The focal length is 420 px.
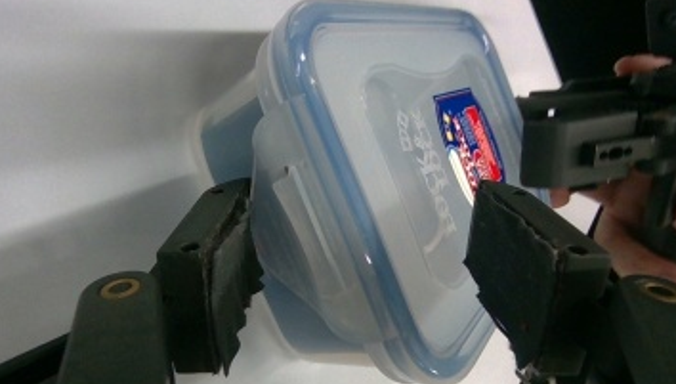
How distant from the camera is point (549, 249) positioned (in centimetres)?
6.9

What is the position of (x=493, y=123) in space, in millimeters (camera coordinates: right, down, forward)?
(55, -24, 149)

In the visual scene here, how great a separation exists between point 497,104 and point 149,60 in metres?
0.12

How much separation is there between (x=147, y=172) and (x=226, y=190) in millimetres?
31

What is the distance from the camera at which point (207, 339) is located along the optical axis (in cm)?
6.7

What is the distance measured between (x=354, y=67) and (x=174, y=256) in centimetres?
5.4

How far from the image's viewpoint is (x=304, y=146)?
3.06 inches

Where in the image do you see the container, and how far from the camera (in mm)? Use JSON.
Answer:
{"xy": [369, 170], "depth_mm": 84}

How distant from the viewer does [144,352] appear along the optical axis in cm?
5.0

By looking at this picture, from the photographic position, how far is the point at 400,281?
8.9 cm

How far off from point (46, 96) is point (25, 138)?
0.46 inches

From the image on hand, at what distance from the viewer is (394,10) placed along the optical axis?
0.11m

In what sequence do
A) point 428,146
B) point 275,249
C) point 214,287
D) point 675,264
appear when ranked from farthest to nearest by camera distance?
point 675,264 → point 428,146 → point 275,249 → point 214,287

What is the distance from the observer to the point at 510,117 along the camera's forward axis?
0.530 feet

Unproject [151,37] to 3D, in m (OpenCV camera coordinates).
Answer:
(-0.053, -0.044, 0.117)

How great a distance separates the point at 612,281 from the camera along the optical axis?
0.225 feet

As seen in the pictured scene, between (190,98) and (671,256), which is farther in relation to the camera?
(671,256)
